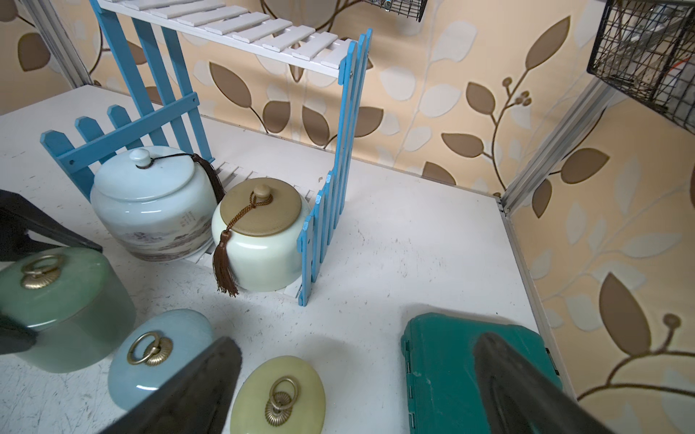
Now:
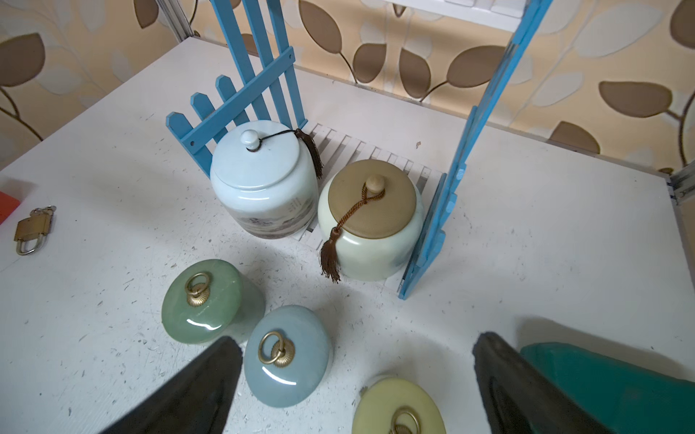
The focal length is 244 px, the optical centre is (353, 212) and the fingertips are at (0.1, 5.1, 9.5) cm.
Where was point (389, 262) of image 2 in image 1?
[282, 264]
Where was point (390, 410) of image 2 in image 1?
[271, 382]
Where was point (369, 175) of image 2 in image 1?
[257, 184]
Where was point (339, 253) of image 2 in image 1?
[231, 257]
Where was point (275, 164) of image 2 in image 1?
[166, 179]
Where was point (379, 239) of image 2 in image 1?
[267, 236]
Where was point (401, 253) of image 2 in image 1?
[291, 252]
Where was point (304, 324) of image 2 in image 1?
[188, 323]
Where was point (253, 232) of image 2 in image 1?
[140, 252]
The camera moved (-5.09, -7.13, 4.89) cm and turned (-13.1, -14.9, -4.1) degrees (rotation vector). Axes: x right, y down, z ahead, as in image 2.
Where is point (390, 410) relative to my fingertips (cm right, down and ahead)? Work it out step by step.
In image 1: (271, 382)
Lens distortion: small
Corrected for the turn = (271, 382) rotated by (13.1, 14.9, 4.1) degrees = (335, 300)
Shift in y = 300 - 410 = -110 px
Pixels from centre = 300 - 212 = 88 px
Depth = (focal length * move down - pixels from centre * move ahead) / shift = (244 * (-7.13) - 88 * 4.89) / (-110) = (-1739.72 - 430.32) / (-110) = -2170.04 / (-110) = 19.7 cm
Right of the camera ~ 3.0 cm
Down from the camera ~ 15.0 cm
Offset = (right, down, depth) - fingertips = (3.0, 15.0, 19.7) - (0.1, 5.1, 9.5) = (2.9, 9.9, 10.2) cm
Between the fingers? no
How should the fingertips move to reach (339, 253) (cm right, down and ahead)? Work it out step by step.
In image 1: (231, 257)
Lens distortion: small
Corrected for the turn = (231, 257) rotated by (13.1, 14.9, 4.1) degrees = (303, 193)
Shift in y = 193 - 253 = -60 px
Pixels from centre = 193 - 212 = -19 px
Depth = (focal length * move down - pixels from centre * move ahead) / shift = (244 * (-7.13) - (-19) * 4.89) / (-60) = (-1739.72 - (-92.91)) / (-60) = -1646.81 / (-60) = 27.4 cm
Right of the camera ~ -1.5 cm
Down from the camera ~ 4.4 cm
Offset = (right, down, depth) - fingertips = (-1.5, 4.4, 27.4) - (0.1, 5.1, 9.5) = (-1.6, -0.7, 17.9) cm
Between the fingers? no
